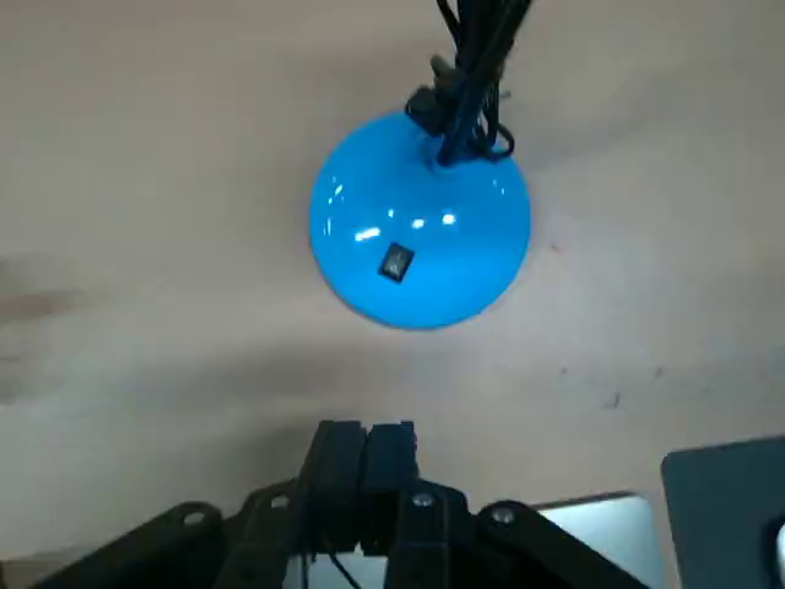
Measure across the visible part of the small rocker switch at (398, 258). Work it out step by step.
Physical size ≈ 1.9 cm
Endpoints: (388, 278), (404, 247)
Apparent size = √((404 − 388)² + (278 − 247)²) = 35 px
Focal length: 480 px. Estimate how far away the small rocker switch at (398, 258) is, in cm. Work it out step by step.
Distance from the camera = focal length × physical size / apparent size = 480 × 1.9 / 35 = 26.1 cm
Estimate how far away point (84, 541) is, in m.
0.286
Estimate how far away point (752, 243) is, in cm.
30.9
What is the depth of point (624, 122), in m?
0.315
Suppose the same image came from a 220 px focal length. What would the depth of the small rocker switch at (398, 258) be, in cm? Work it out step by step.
Distance from the camera = focal length × physical size / apparent size = 220 × 1.9 / 35 = 11.9 cm
